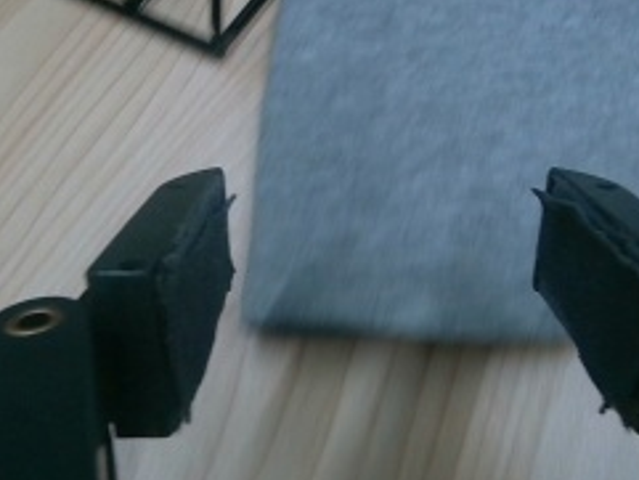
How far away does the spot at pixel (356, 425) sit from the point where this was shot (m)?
Looks like 0.124 m.
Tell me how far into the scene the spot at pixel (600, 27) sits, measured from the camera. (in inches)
6.5 in or so.
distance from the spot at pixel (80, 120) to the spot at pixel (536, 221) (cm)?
They're about 12.5 cm apart.
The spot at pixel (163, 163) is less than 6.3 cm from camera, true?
no
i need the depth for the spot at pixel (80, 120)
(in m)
Looks like 0.162 m.
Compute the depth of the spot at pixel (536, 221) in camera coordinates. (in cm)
It's roughly 14.0 cm from the lens.
